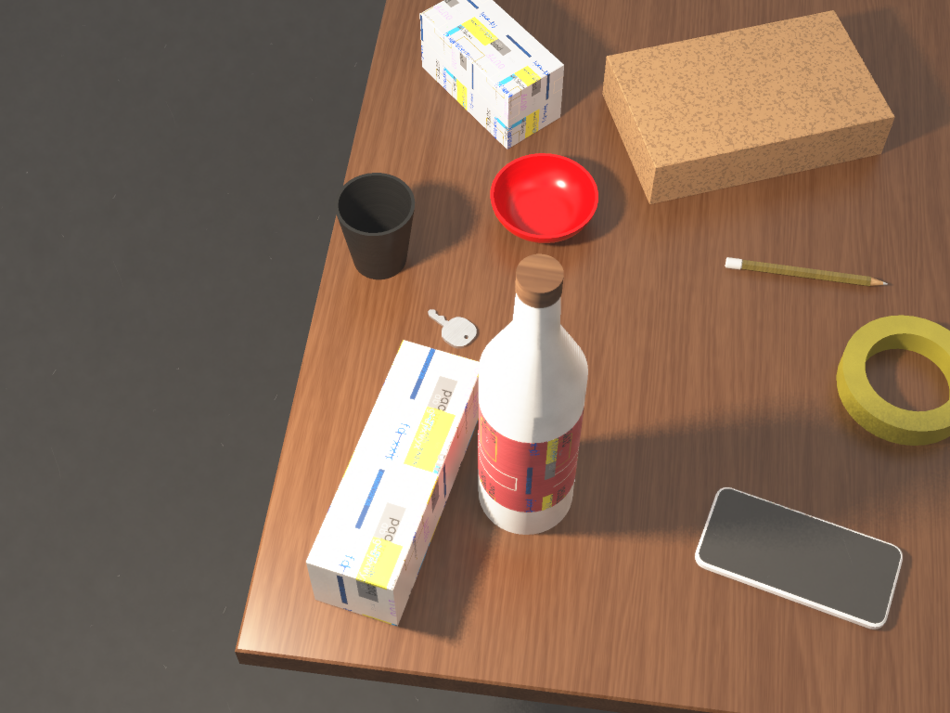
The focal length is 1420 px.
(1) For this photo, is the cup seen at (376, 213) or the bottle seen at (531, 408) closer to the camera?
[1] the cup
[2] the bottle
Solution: 2
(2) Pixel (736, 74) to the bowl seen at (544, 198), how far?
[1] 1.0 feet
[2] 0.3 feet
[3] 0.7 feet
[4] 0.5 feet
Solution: 3
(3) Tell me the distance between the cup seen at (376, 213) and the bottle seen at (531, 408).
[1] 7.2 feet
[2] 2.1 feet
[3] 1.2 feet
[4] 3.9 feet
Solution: 3
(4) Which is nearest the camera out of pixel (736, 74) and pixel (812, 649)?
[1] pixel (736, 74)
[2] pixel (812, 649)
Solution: 2
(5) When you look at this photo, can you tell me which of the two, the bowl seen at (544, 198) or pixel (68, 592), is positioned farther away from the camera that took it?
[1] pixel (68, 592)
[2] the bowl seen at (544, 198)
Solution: 1
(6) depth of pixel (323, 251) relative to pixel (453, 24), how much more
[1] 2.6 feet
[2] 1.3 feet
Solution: 1
